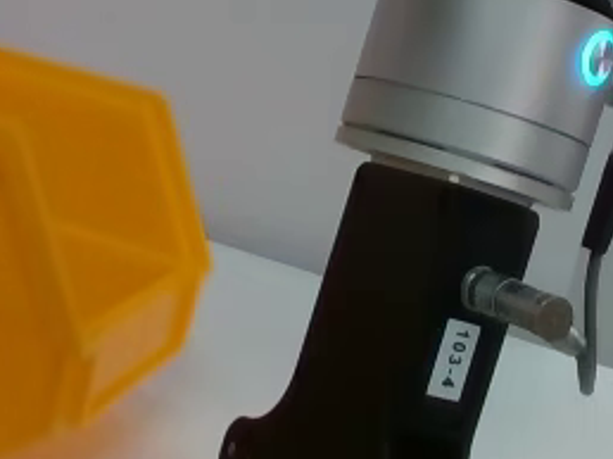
(1) Say the depth of the spot at pixel 3,410. Round it.
Solution: 0.46 m
(2) please estimate depth for the spot at pixel 409,134
Round it.
Solution: 0.30 m
(3) Which is closer to where the photo was taken from, the spot at pixel 388,129 or the spot at pixel 108,269?
Solution: The spot at pixel 388,129
(4) distance from camera to the spot at pixel 466,196? Round it.
Solution: 0.30 m
(5) What is the direct line distance between the spot at pixel 388,129 and the spot at pixel 3,410? Round it.
Solution: 0.21 m
(6) Quick one: depth of the spot at pixel 412,219? Round it.
Solution: 0.30 m
(7) Guess how far the spot at pixel 24,410 is from the lens. Round it.
Solution: 0.46 m
